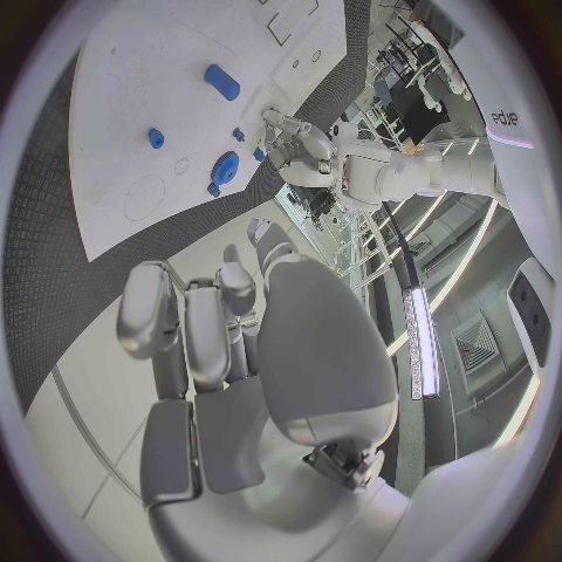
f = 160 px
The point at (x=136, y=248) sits 20.9 cm from the camera.
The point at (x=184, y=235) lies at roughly 34.3 cm from the camera.
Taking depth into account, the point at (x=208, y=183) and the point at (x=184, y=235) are 13.6 cm apart.
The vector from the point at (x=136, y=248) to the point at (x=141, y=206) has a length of 8.2 cm.
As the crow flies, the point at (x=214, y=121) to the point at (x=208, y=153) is 5.1 cm.
